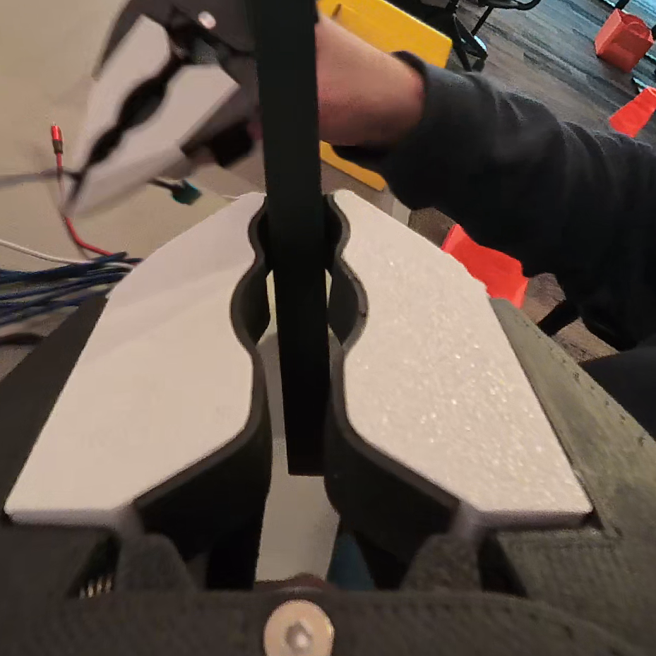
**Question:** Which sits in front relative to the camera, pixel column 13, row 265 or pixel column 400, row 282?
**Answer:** pixel column 400, row 282

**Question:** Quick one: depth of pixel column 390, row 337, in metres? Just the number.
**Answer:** 0.087

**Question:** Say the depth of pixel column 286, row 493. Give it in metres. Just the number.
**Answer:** 0.353

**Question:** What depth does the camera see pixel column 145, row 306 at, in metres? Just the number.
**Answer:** 0.091

